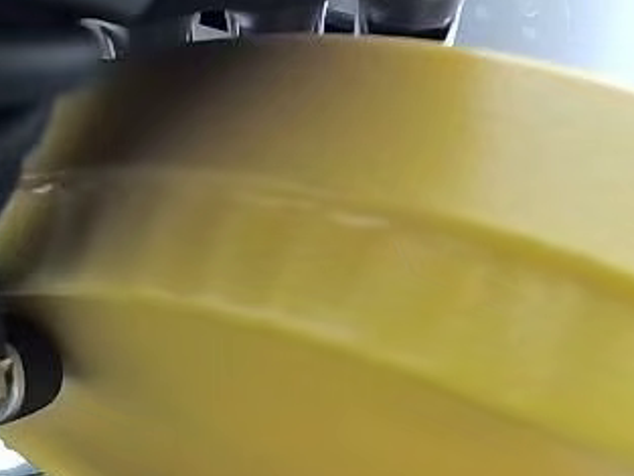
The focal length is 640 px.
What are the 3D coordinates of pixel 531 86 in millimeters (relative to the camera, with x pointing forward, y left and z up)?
(76, -23, 17)

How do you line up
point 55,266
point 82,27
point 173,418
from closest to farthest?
point 82,27, point 55,266, point 173,418

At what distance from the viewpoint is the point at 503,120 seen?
73 millimetres

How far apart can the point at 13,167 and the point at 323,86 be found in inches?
1.49

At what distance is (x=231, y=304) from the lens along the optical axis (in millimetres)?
73

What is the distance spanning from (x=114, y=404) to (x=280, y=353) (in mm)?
53

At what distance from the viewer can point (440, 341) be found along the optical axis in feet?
0.23

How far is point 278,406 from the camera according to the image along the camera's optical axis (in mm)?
91

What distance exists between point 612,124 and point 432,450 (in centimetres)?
4.4

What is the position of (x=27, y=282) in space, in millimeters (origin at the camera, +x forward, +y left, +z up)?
(86, 41, -6)

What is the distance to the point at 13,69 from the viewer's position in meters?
0.05

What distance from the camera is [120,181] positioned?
83mm

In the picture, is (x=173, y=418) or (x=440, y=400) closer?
(x=440, y=400)

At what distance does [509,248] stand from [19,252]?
0.217ft

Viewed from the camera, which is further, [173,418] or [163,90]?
[173,418]

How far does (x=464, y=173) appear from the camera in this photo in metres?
0.07

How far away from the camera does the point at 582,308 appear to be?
0.07m

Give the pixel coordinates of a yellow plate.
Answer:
[462, 422]
